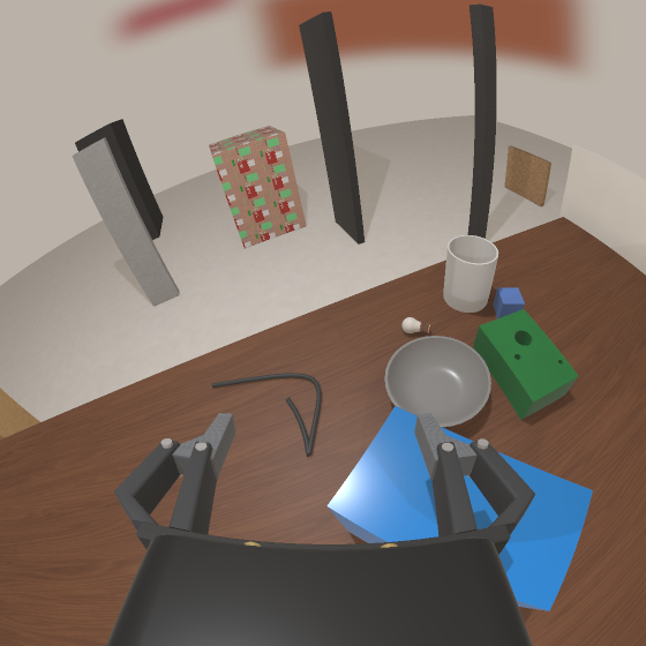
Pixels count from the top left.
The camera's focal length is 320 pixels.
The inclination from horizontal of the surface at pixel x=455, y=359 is 47°.
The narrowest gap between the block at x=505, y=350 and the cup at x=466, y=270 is 5.0cm.
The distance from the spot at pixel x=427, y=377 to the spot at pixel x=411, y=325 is 7.0cm.
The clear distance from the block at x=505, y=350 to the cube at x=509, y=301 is 1.7cm.
